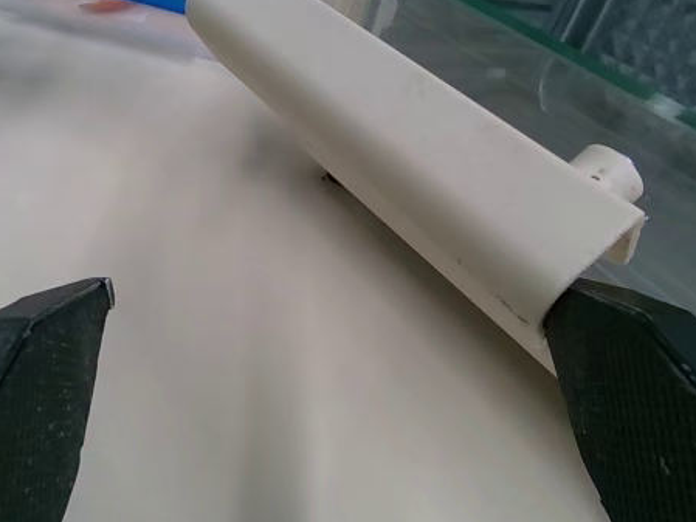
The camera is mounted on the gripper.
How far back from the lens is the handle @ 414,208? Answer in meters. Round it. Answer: The camera is 0.12m from the handle @ 414,208.
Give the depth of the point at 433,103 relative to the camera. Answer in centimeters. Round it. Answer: 12cm, roughly.
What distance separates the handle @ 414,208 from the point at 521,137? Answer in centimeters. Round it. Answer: ~2cm
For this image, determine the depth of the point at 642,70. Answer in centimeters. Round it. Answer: 39cm, roughly.
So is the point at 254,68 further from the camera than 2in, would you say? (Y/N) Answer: Y
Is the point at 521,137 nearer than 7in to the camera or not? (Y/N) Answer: Y
